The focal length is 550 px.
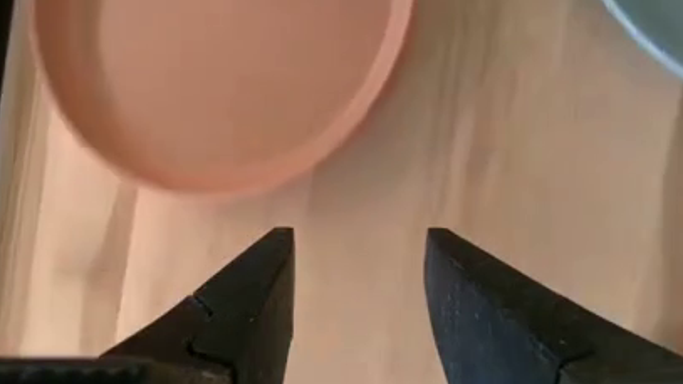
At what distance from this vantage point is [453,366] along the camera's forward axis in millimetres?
92

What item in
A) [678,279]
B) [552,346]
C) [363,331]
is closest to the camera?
[552,346]

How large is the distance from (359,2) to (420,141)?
0.217 ft

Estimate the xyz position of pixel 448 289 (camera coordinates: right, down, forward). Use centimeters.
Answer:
(1.8, 1.6, 9.2)

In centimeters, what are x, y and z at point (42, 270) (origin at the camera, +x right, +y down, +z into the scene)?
(-15.9, 4.2, 28.4)

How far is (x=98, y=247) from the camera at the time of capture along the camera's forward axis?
0.899 feet

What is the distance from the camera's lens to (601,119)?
8.32 inches

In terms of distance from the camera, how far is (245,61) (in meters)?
0.247

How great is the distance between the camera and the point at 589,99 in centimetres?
21.2

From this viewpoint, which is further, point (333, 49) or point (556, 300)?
point (333, 49)

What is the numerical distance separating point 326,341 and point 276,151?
3.45 inches

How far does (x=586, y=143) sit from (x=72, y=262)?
25.0 centimetres

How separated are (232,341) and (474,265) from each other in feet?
0.137

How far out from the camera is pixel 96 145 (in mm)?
251

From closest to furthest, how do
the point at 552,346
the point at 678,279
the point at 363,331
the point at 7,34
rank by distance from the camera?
the point at 552,346 → the point at 678,279 → the point at 363,331 → the point at 7,34

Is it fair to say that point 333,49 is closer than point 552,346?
No

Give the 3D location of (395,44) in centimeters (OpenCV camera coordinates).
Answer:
(2.2, -6.2, 22.5)

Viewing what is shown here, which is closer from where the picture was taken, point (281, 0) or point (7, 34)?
point (281, 0)

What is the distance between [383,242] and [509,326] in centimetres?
16.4

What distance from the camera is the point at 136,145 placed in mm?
260

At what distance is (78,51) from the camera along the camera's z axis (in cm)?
26.1

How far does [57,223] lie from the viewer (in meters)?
0.280

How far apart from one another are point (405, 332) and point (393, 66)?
0.113m
